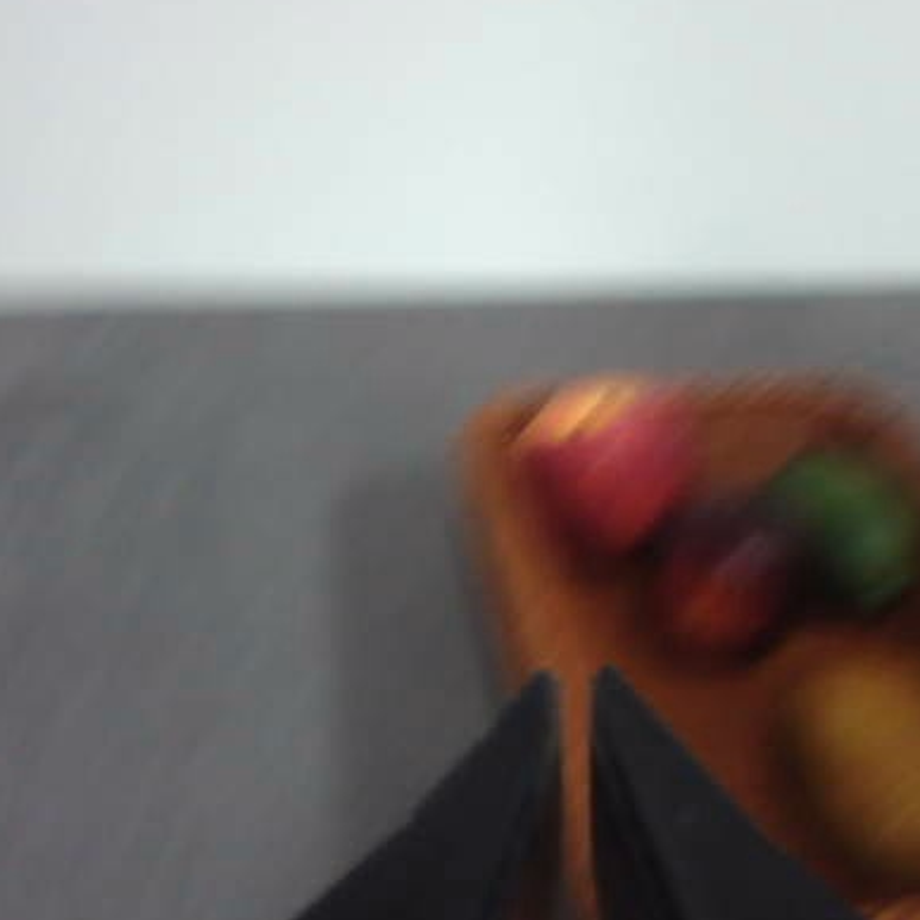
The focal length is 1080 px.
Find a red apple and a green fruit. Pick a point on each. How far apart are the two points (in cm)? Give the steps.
Red apple: at (726, 583), depth ≈ 37.5 cm
Green fruit: at (852, 514), depth ≈ 41.1 cm
Difference across the image ≈ 5.7 cm
Depth difference = 41.1 - 37.5 = 3.6 cm
Total distance = √(difference across the image² + depth difference²) = √(5.7² + 3.6²) = 6.7 cm
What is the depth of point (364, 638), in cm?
42.3
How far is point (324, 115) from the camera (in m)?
0.69
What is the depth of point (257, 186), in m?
0.70
